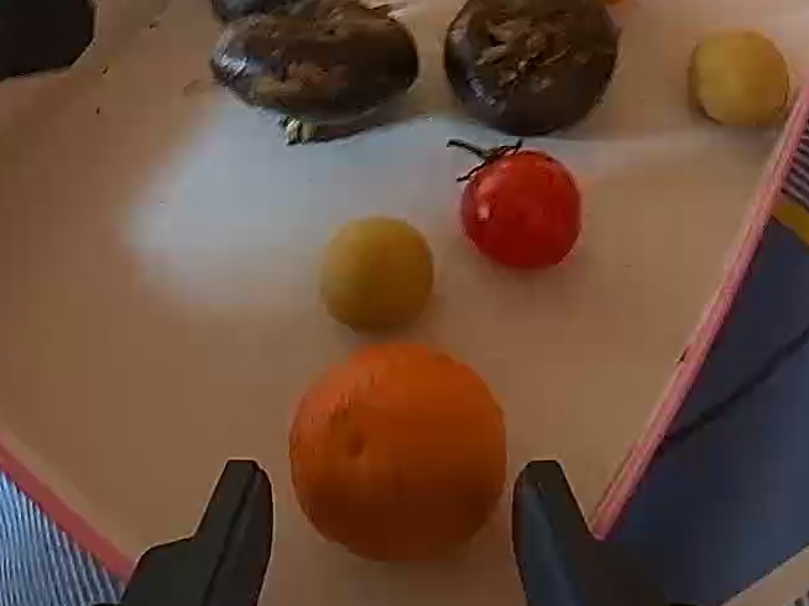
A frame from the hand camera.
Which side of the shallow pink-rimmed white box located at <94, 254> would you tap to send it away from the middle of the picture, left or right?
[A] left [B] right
[B] right
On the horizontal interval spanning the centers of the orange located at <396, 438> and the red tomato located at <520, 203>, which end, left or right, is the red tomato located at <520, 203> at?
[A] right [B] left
[A] right
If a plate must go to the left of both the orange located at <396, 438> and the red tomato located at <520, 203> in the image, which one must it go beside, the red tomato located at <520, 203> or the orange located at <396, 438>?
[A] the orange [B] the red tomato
[A] the orange
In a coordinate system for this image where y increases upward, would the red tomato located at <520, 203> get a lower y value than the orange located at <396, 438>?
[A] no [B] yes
[A] no
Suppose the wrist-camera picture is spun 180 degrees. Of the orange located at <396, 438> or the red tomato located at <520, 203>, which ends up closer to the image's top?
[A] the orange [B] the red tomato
[A] the orange
